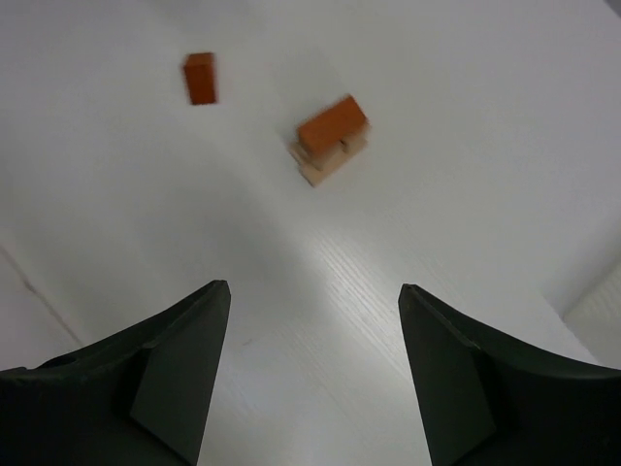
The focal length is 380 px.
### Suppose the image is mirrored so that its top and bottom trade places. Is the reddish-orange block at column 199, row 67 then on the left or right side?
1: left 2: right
1

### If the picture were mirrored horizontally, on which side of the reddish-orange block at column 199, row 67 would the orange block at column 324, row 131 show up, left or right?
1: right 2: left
2

